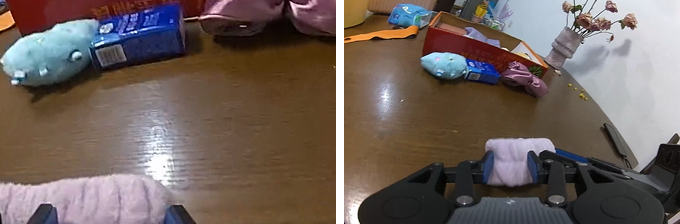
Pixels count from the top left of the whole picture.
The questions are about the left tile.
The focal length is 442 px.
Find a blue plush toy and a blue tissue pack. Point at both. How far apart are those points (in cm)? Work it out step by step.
Blue plush toy: pixel (47, 60), depth: about 34.0 cm
Blue tissue pack: pixel (138, 38), depth: about 33.3 cm
Difference in the image plane: about 7.3 cm
Depth difference = 34.0 - 33.3 = 0.7 cm
Total distance = sqrt(difference in the image plane^2 + depth difference^2) = sqrt(7.3^2 + 0.7^2) = 7.3 cm
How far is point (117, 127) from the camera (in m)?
0.284
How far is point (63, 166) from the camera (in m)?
0.268
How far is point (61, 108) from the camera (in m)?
0.327
